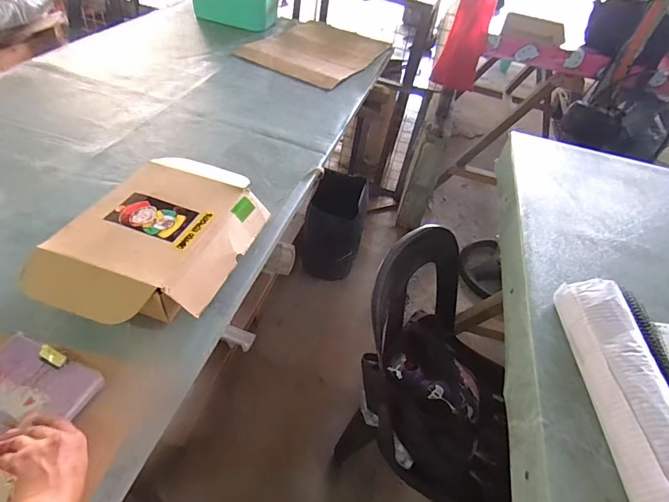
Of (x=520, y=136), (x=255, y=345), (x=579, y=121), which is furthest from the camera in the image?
(x=579, y=121)

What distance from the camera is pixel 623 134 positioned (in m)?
1.568

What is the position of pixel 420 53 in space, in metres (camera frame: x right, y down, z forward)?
(0.493, -1.116, 2.230)

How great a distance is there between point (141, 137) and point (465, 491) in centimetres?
106.8

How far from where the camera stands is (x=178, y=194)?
2.329 ft

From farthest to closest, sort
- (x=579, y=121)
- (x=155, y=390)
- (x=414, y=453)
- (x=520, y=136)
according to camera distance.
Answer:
(x=579, y=121) → (x=520, y=136) → (x=414, y=453) → (x=155, y=390)

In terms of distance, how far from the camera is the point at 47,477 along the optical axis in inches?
15.43

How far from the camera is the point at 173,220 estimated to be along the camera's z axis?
0.658 m

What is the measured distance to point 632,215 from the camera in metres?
0.755

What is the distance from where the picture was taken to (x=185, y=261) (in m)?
0.590

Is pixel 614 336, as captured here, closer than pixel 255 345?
Yes

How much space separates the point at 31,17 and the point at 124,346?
7.736 ft

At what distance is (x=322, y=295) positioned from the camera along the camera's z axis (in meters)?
1.540

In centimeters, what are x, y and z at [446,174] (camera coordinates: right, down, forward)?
(63.9, -43.3, 221.7)

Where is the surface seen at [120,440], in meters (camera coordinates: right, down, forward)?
(-0.261, 0.231, 0.477)

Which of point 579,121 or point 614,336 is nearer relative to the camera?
point 614,336

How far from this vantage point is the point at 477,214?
1.931m

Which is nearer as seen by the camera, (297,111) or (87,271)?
(87,271)

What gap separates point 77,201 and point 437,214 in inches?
64.38

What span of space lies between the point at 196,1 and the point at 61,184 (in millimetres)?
1190

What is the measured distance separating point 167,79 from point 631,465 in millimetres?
1373

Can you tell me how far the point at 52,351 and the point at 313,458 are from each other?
849 mm

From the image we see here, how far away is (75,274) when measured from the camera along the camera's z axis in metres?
0.564
